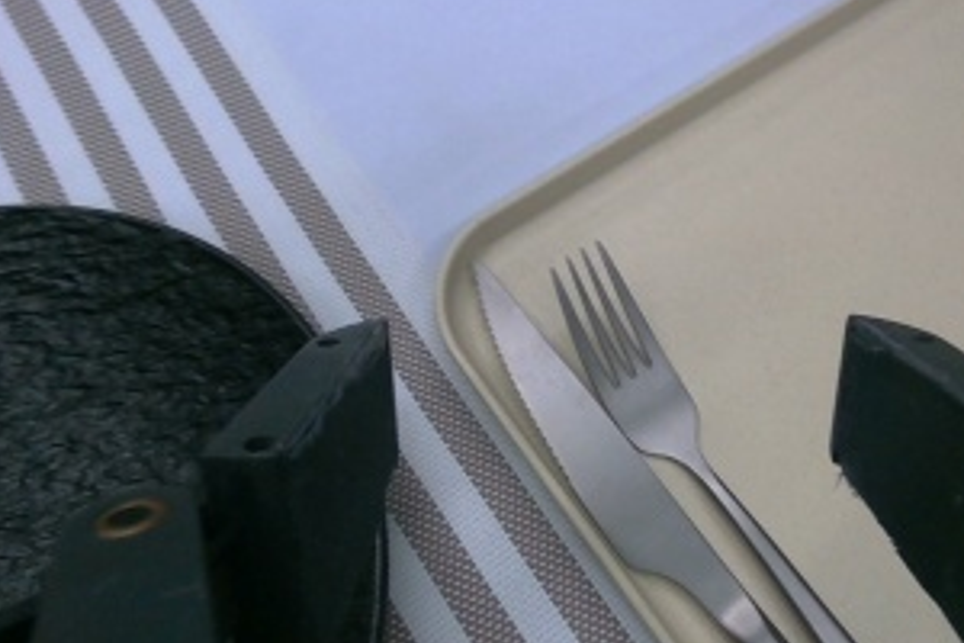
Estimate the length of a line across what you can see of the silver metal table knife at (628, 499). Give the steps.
Physical size ≈ 2.1 cm
Edge pixels: (599, 523), (657, 477)
Size in the image = √((657 - 599)² + (523 - 477)²) = 74 px
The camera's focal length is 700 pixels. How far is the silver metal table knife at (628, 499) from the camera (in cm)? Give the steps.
Distance from the camera = focal length · physical size / size in the image = 700 · 2.1 / 74 = 19.9 cm
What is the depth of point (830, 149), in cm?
24.7
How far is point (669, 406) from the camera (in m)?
0.206
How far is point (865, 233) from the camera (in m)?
0.234
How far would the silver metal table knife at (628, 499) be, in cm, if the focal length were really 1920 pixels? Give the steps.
Distance from the camera = focal length · physical size / size in the image = 1920 · 2.1 / 74 = 54.5 cm
